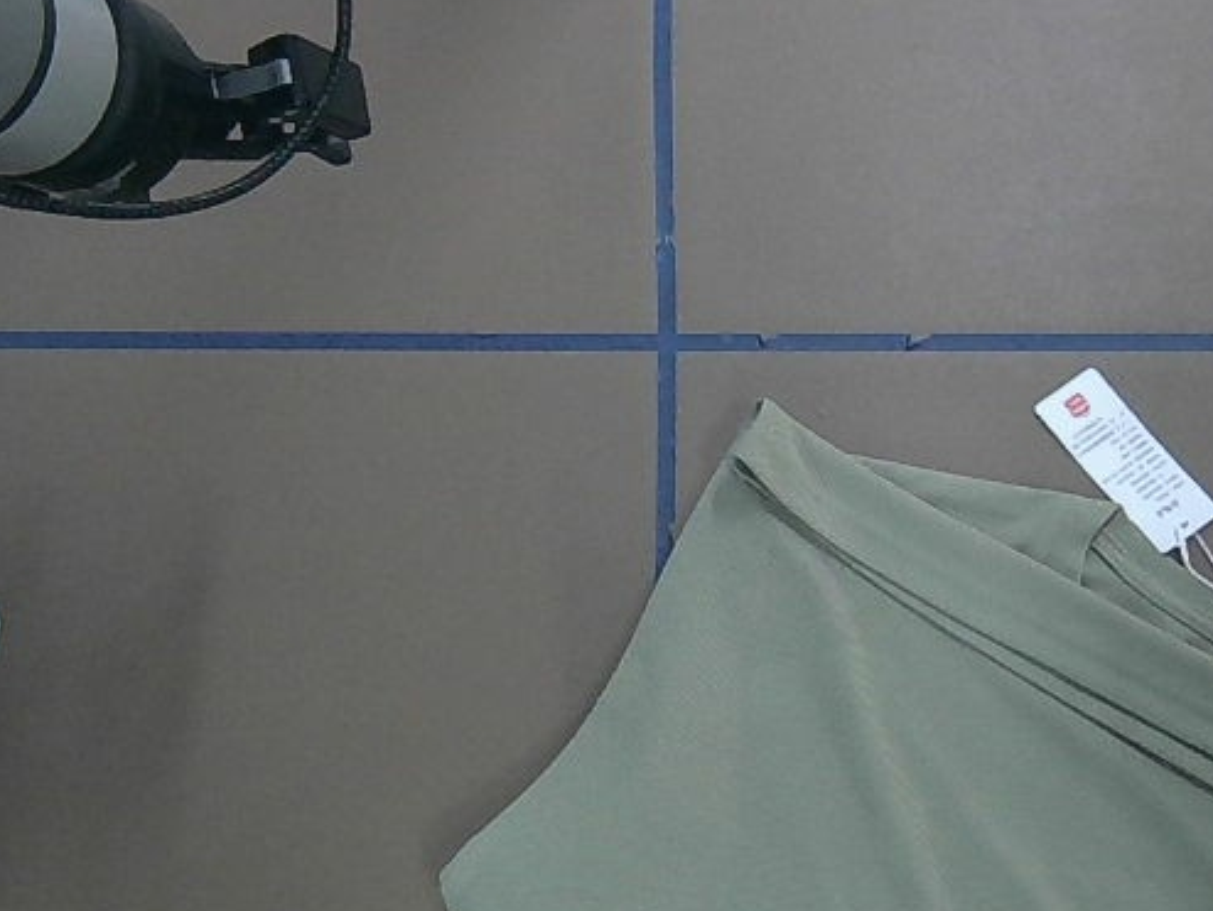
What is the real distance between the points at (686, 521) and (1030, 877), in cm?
23.8
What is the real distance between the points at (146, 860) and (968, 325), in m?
0.488
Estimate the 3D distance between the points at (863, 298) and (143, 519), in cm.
38.6
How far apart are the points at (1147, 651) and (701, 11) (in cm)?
44.1
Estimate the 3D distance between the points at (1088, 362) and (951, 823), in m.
0.260
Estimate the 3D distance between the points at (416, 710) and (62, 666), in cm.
17.3
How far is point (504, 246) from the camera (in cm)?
92.2
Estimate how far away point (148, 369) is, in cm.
89.2
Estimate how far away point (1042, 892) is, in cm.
78.9
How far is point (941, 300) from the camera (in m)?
0.907
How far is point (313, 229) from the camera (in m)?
0.927
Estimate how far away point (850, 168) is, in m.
0.936
